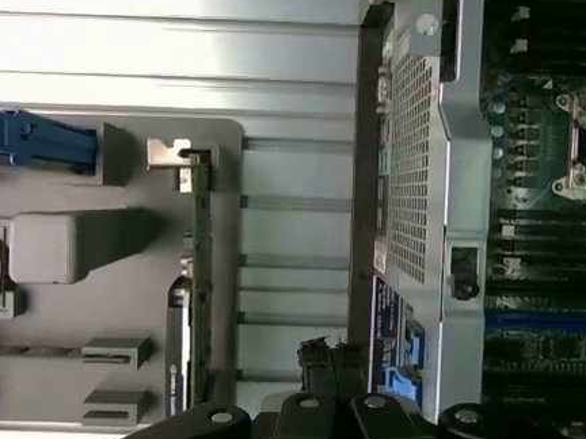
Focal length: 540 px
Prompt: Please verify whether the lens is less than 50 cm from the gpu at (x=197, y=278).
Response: yep

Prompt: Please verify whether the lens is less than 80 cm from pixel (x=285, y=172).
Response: yep

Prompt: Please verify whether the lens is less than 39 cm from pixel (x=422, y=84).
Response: yep

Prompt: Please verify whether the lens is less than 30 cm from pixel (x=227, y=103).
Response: nope

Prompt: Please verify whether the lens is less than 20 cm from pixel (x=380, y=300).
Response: nope

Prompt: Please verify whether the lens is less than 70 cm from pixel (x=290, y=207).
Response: yep

